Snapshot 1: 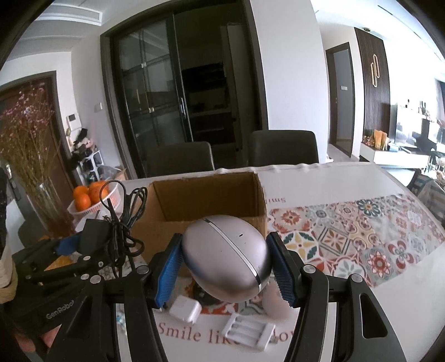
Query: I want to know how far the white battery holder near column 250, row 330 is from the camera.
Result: About 20.3 cm.
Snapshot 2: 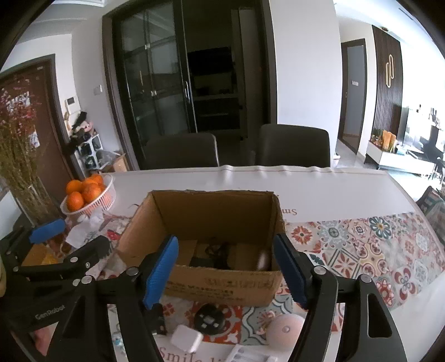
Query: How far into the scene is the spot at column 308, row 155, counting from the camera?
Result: 75.1 cm or so.
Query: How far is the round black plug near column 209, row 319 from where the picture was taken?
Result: 22.3 cm or so.
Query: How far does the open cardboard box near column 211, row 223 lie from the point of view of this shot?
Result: That's 33.1 cm.
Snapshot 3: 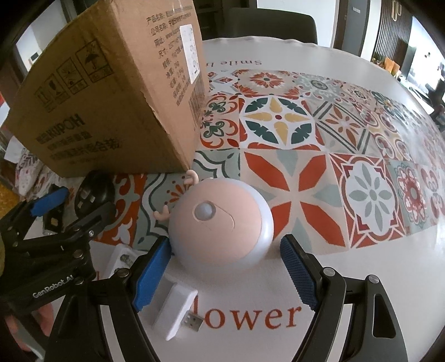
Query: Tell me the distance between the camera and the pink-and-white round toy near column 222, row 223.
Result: Estimated at 9.7 cm.
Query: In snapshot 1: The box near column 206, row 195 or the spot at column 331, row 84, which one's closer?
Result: The closer one is the box near column 206, row 195.
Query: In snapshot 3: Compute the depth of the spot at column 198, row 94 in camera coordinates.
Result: The spot at column 198, row 94 sits about 16.0 cm away.
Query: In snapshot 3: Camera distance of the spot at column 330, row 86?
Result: Roughly 20.9 cm.
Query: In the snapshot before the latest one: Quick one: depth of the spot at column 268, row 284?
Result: The camera is 17.7 cm from the spot at column 268, row 284.
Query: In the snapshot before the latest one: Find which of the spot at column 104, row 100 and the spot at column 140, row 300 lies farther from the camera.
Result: Farther: the spot at column 104, row 100
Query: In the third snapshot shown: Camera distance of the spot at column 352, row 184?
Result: Somewhere near 13.2 cm.
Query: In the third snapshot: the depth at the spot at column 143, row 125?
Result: About 9.7 cm.
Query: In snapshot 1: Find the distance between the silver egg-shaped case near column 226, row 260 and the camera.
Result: Close to 8.8 cm.
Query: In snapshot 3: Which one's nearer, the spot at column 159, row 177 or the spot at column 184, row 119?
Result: Closer: the spot at column 184, row 119
